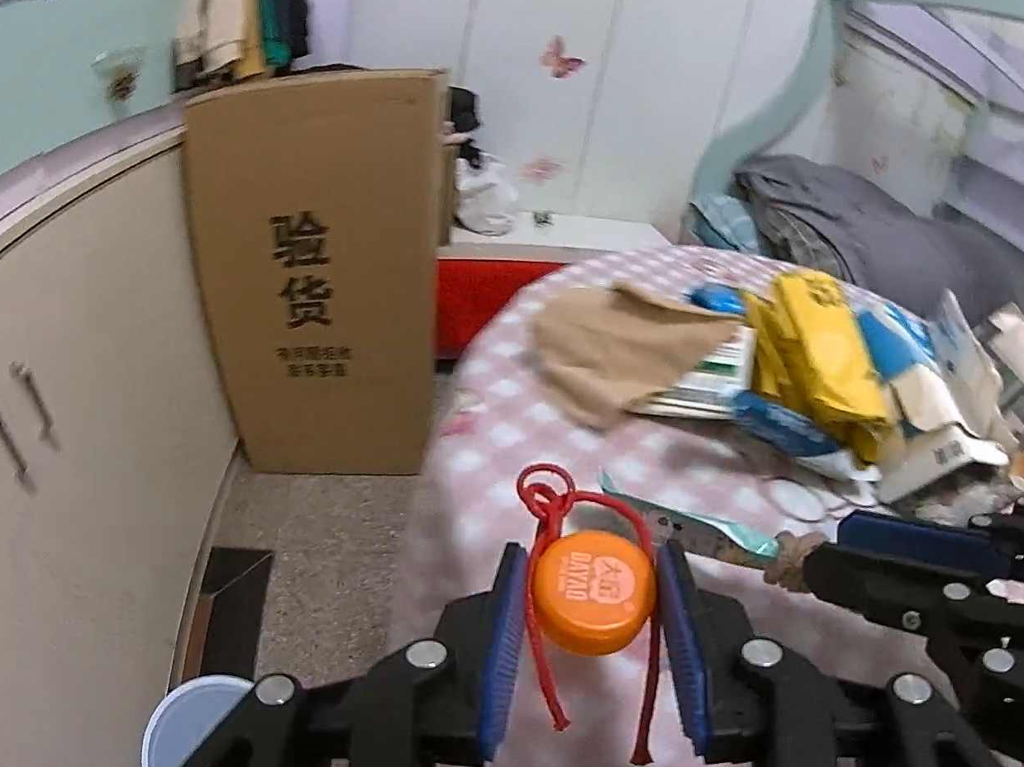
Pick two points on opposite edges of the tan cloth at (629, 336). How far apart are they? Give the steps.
True span ~ 5.8 cm
Edges: (596, 289), (666, 388)
Span in the image = sqrt((666 - 596)**2 + (388 - 289)**2) = 121 px
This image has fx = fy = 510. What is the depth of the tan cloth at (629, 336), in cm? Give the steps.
Distance from the camera = focal length * true span / span in the image = 510 * 5.8 / 121 = 24.4 cm
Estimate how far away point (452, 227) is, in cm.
118.2
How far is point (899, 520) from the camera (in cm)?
13.3
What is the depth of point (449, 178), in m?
1.060
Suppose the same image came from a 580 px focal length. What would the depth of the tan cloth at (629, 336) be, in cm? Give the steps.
Distance from the camera = focal length * true span / span in the image = 580 * 5.8 / 121 = 27.8 cm
